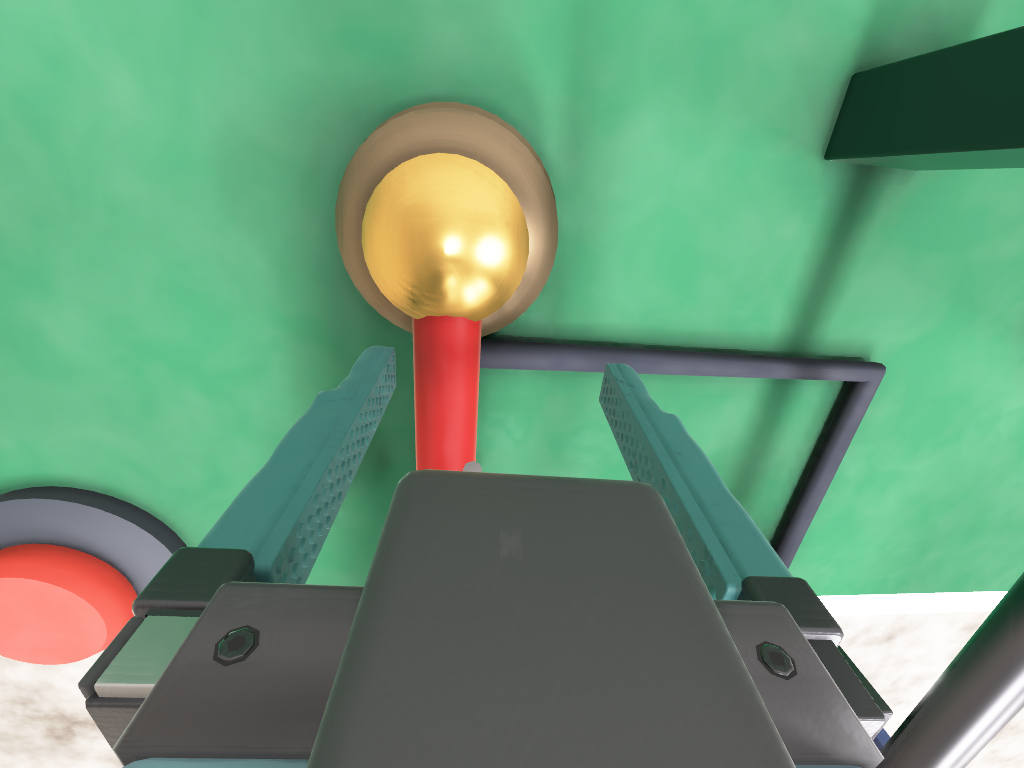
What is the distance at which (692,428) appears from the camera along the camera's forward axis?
30.6 centimetres

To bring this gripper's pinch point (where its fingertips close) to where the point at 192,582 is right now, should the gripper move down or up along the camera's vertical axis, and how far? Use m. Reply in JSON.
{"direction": "down", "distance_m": 0.034}

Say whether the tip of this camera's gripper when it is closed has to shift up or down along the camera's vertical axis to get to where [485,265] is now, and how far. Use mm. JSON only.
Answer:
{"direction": "up", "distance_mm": 38}

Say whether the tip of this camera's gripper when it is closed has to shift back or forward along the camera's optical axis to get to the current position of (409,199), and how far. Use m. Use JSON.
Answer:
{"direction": "back", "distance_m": 0.028}

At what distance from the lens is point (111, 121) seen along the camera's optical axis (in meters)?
0.20

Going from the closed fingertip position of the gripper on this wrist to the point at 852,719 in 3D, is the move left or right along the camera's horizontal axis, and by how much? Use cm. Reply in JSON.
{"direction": "right", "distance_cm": 4.4}

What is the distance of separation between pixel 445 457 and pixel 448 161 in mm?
115

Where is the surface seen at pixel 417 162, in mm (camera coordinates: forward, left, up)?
(142, 31, 73)

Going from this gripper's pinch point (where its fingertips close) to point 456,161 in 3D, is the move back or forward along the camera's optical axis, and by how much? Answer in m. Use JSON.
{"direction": "back", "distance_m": 0.026}

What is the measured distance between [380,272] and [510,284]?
47 mm

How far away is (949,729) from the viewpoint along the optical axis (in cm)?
18.4

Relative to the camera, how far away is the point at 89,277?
0.744 feet

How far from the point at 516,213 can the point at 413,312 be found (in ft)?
0.17

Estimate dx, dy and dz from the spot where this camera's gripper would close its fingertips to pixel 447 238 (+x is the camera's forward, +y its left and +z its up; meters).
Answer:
(-0.025, 0.017, 0.045)

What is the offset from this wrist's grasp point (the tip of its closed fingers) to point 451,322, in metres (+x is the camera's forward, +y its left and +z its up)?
(-0.006, 0.018, 0.020)

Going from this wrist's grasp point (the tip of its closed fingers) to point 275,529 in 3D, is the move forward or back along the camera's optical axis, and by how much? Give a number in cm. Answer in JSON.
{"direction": "back", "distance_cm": 8.8}

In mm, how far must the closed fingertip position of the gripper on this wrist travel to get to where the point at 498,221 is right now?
56

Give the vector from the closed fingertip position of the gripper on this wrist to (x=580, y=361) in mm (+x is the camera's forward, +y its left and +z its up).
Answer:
(87, -45, 10)

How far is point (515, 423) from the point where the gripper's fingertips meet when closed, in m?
0.12

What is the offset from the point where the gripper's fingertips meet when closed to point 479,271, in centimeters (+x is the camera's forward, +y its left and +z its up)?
(-1.7, 0.7, 3.6)
